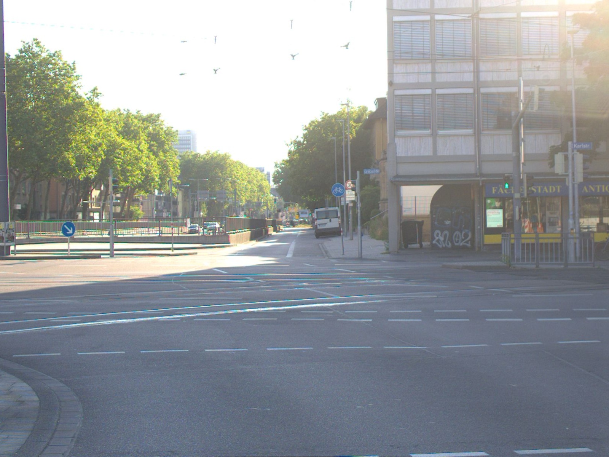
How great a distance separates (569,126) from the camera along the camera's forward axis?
54385 mm

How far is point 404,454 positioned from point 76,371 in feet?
17.4

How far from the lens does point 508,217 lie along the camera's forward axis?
54.8 meters

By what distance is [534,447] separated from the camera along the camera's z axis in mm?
8782

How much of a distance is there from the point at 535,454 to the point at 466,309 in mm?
12460

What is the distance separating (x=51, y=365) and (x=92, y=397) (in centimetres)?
256

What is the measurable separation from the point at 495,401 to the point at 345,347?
440 cm

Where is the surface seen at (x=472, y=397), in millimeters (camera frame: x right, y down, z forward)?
(1415, 1417, 11020)

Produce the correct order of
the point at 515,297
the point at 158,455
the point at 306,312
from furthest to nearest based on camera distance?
the point at 515,297 → the point at 306,312 → the point at 158,455

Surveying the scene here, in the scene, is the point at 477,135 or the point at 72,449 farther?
the point at 477,135

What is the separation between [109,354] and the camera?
14413mm

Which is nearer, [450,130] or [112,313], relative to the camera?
[112,313]

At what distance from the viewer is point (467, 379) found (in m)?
12.3

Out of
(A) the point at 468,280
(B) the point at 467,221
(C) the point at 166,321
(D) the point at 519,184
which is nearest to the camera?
(C) the point at 166,321

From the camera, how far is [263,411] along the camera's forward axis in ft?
33.8

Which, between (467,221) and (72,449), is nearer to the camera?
(72,449)

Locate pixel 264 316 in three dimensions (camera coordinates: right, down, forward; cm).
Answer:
(-61, 131, 1957)

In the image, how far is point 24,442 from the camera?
28.7 ft

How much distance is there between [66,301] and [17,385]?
11960 millimetres

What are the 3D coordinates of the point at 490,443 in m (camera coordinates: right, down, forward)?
(1.26, 1.45, 8.84)

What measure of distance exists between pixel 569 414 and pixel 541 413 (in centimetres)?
24

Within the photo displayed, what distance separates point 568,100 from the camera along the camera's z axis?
174ft

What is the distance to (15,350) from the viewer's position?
14.7m
